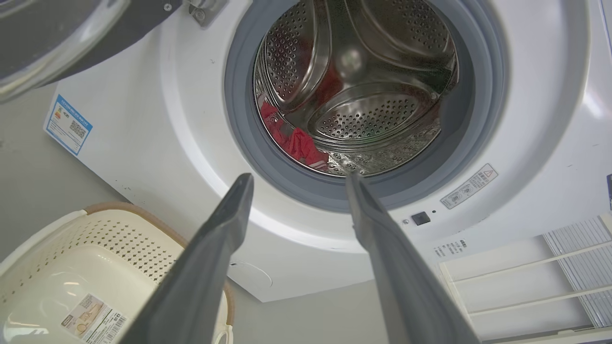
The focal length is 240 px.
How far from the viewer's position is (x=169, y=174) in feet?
1.320

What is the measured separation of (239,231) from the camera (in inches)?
3.43

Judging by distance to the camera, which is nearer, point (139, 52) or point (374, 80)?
point (139, 52)

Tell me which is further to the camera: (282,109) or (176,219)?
(282,109)

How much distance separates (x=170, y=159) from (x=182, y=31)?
7.74 inches

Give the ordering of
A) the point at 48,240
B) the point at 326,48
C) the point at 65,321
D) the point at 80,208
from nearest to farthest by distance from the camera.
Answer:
the point at 48,240
the point at 65,321
the point at 80,208
the point at 326,48

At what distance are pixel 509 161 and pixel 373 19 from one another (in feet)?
1.451

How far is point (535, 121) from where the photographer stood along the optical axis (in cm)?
26.3

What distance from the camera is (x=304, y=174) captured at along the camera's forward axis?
437 mm

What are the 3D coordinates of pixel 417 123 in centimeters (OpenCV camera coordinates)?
(33.9, -12.6, 70.5)

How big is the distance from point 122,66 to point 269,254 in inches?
15.56

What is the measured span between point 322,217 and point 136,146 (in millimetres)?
333

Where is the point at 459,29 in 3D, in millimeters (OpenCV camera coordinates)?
(158, -140, 234)

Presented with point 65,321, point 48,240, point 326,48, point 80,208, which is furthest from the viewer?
point 326,48

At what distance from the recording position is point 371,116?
0.717 m

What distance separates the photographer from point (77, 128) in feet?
1.276

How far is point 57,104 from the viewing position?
367 mm

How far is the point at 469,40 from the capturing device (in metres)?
0.237

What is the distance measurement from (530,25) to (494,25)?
3.4 centimetres

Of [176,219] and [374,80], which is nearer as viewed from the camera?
[176,219]

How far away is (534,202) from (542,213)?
2.7 cm

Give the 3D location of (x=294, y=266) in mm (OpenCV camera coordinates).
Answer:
(-20, 208, 484)

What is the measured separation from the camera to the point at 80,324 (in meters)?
0.352
